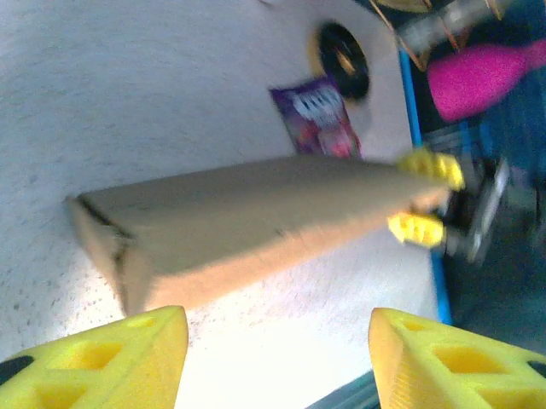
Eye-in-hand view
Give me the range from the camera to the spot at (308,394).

Roughly 444 millimetres from the viewpoint.

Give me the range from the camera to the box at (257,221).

Roughly 200 millimetres from the viewpoint.

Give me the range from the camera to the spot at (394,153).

Roughly 694 millimetres from the viewpoint.

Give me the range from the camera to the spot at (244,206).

Roughly 218 millimetres from the viewpoint.

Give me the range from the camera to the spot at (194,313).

Roughly 357 millimetres from the viewpoint.

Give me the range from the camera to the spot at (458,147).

Roughly 741 millimetres from the viewpoint.

